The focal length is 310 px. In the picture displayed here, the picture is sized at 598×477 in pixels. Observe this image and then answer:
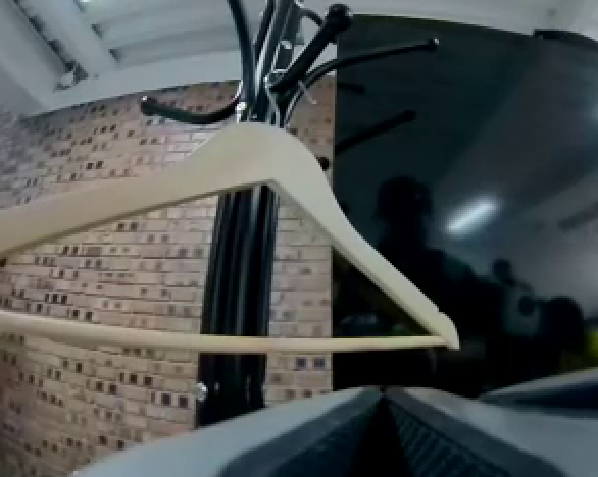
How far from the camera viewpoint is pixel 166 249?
127.0 centimetres

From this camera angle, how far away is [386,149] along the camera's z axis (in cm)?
37.1

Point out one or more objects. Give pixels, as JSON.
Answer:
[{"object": "rack pole", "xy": [235, 270]}, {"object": "hanger", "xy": [111, 213]}]

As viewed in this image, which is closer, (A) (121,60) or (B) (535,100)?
(B) (535,100)

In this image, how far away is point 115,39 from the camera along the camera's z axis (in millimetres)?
1634

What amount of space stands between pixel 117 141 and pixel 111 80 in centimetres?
52.7

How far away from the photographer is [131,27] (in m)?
1.55

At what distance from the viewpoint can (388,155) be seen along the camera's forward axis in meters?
0.37

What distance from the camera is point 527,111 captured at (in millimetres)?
355

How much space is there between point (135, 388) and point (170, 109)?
1171 mm

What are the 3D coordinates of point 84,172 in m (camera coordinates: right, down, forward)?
(-1.118, -0.334, 1.477)

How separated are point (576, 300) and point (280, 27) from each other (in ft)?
1.57

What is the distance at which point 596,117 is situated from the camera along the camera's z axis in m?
0.33

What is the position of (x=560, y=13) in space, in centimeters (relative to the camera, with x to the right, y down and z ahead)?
(127.8, -119.6, 100.2)

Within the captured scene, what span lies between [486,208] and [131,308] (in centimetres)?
131.4

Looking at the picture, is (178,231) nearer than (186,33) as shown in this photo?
Yes

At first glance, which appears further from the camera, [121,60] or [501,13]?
[121,60]

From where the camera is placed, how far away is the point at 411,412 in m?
0.09
